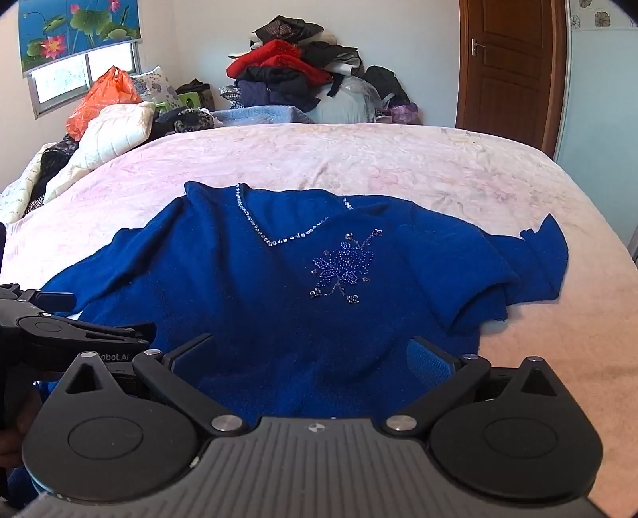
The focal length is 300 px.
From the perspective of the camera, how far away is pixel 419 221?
0.346 meters

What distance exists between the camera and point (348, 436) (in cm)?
5.3

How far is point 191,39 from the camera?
2.120 metres

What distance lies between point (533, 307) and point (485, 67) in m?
2.389

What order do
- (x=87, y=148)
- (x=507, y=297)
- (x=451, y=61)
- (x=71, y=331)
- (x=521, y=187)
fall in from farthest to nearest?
(x=451, y=61), (x=87, y=148), (x=521, y=187), (x=507, y=297), (x=71, y=331)

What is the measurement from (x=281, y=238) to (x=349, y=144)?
1.207 feet

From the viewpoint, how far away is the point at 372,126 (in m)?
0.719

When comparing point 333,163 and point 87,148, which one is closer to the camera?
point 333,163

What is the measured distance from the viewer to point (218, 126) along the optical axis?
39.69 inches

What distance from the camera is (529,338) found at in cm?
20.9

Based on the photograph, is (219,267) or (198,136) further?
(198,136)

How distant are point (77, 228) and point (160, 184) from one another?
7.66 inches

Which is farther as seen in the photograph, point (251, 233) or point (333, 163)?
point (333, 163)

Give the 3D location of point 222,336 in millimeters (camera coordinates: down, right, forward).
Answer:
(59, -78, 237)

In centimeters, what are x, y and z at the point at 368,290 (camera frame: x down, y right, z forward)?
(2.2, 4.9, 26.9)

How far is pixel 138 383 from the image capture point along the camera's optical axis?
0.238ft

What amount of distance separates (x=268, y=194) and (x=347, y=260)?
7.78 inches

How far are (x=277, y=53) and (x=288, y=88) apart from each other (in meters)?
0.263

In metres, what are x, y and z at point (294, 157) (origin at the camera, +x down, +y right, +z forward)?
(-0.218, -0.042, 0.566)

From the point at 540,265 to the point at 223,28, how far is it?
302.0cm

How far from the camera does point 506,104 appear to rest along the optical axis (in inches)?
69.24

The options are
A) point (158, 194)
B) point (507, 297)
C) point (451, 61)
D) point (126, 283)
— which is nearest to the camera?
point (507, 297)

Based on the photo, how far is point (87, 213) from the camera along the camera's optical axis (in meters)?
0.478
